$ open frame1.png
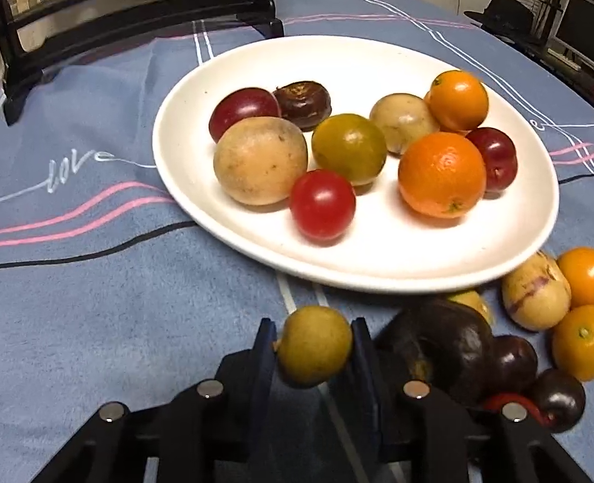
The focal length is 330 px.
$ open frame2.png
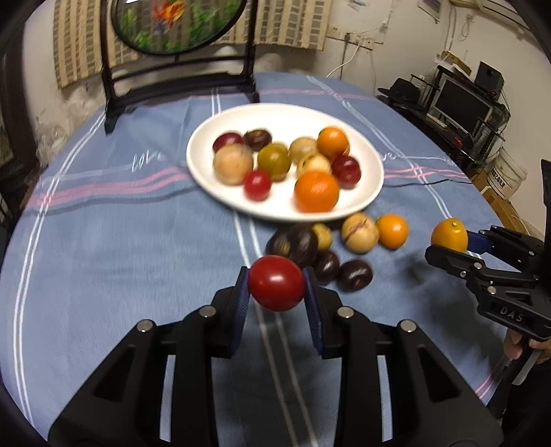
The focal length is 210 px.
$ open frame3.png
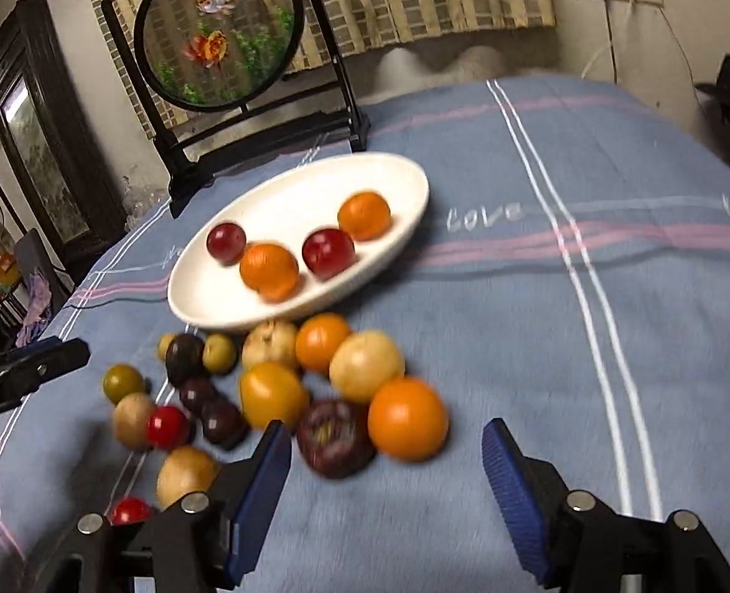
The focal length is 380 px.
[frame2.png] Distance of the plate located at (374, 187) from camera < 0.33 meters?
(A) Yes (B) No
(A)
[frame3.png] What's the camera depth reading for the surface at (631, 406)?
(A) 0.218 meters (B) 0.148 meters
(B)
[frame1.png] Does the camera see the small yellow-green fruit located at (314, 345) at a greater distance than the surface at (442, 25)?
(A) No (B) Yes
(A)
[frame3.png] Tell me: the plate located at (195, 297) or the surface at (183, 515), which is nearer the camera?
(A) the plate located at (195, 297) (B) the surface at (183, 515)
(B)
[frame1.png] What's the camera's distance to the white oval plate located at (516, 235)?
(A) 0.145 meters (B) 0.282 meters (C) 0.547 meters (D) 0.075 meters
(A)
